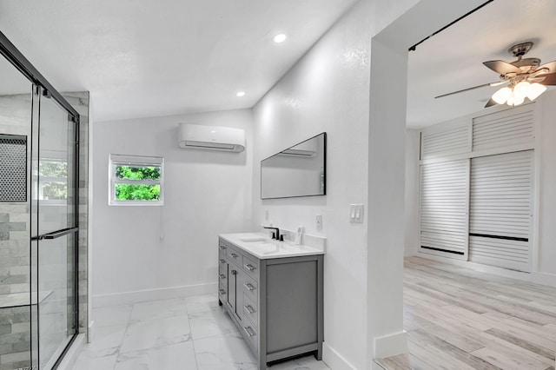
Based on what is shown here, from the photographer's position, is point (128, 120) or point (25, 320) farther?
point (128, 120)

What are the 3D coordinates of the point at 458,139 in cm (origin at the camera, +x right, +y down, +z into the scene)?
(310, -78, 520)

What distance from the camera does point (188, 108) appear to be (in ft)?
12.5

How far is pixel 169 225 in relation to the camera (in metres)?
3.93

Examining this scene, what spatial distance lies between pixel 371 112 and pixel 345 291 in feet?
4.16

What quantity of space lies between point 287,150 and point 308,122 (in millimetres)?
453

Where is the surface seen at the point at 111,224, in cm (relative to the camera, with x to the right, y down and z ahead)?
(-203, 48, 370)

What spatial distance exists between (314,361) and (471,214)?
397 centimetres

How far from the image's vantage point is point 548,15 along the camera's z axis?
2229 mm

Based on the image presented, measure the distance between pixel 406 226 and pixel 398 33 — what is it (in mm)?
4678

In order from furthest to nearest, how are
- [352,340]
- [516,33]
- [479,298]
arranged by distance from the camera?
[479,298] → [516,33] → [352,340]

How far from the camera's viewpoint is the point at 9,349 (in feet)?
6.79

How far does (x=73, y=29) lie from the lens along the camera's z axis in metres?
1.81

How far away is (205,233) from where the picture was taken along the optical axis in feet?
13.4

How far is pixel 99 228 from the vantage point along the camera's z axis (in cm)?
365

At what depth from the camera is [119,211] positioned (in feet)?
12.2

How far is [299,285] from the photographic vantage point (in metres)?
2.41

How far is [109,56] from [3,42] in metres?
0.86

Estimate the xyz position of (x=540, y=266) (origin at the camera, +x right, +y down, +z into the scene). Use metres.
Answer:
(3.50, 1.08, 4.02)

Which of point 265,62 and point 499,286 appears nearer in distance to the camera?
point 265,62

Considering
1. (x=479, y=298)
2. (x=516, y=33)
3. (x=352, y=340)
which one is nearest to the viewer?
(x=352, y=340)

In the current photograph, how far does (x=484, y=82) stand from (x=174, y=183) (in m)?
4.02

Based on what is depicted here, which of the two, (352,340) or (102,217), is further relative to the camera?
(102,217)
